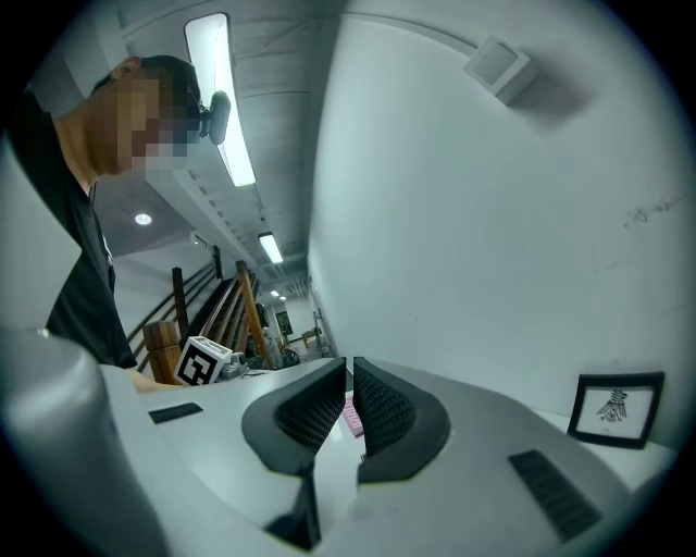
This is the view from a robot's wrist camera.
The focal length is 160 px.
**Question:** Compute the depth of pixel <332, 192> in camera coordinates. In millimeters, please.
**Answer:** 950 millimeters

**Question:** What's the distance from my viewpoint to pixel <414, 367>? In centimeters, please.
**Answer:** 59.0 centimeters

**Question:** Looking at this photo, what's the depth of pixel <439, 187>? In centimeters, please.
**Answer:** 31.0 centimeters

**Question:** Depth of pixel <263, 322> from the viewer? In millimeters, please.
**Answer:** 3317 millimeters

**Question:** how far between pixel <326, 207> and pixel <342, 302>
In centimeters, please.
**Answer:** 84.3 centimeters

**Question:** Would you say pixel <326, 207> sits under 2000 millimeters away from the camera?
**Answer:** yes

